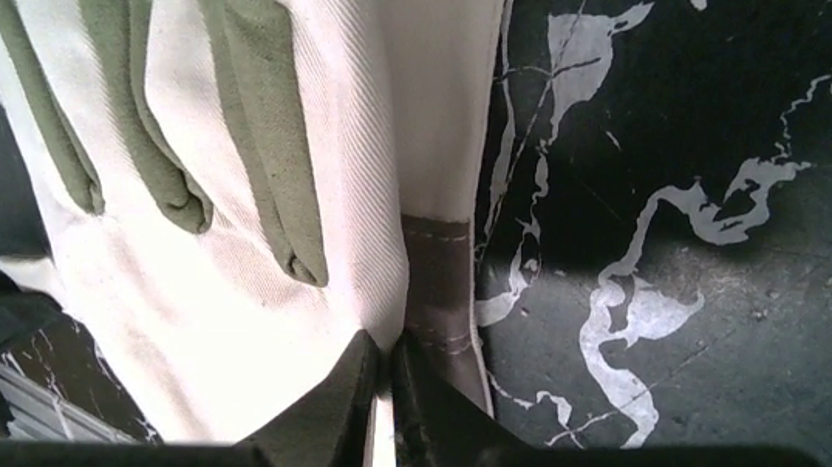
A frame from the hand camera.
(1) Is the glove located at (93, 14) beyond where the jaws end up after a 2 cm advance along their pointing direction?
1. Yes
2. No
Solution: 1
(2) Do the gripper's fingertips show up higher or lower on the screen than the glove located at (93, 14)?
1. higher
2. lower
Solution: 2
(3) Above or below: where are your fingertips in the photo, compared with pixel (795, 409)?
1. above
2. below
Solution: 1
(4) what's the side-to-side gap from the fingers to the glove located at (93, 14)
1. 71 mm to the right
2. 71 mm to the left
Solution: 2
